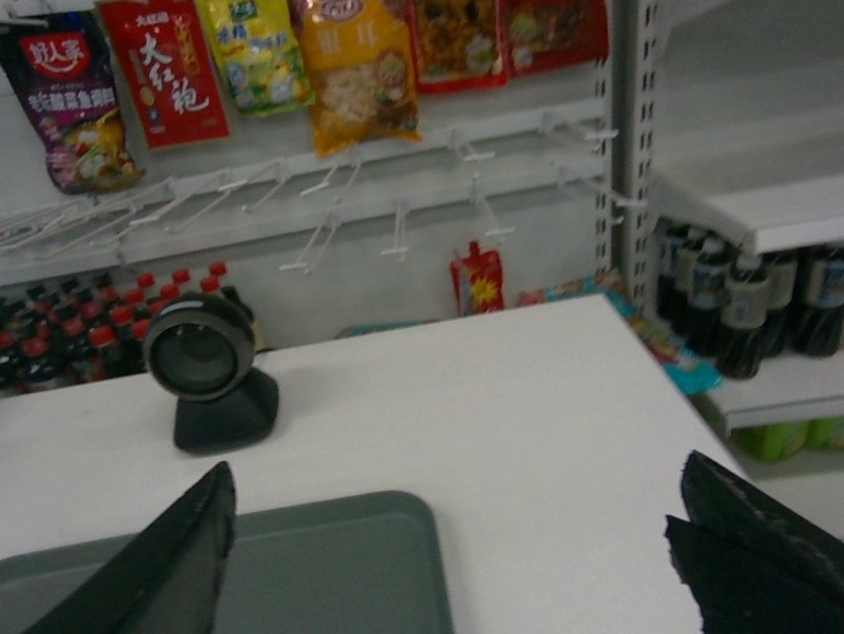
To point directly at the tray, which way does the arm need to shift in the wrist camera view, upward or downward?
down
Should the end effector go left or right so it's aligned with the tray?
left
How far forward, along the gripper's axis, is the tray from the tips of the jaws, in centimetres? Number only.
16.6
